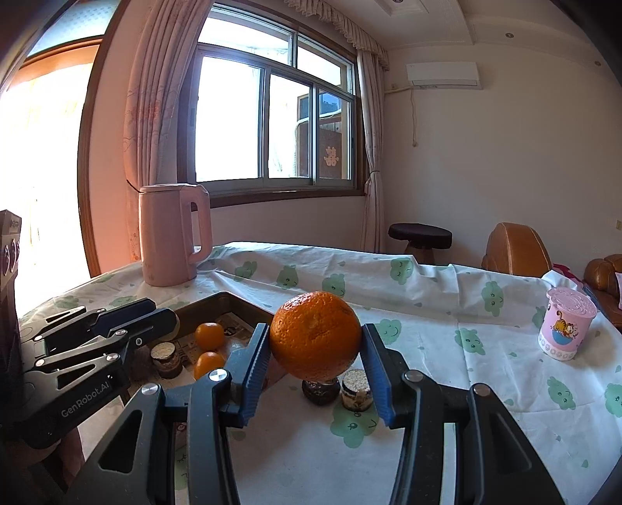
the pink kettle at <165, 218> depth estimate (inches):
16.3
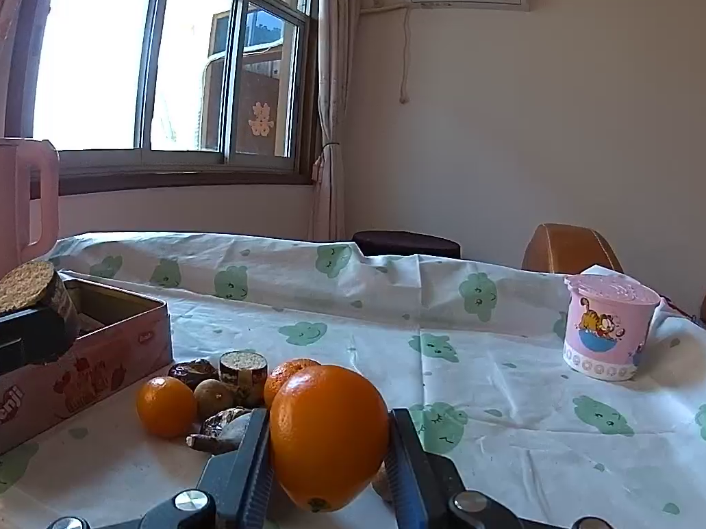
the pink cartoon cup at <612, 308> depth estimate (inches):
12.3
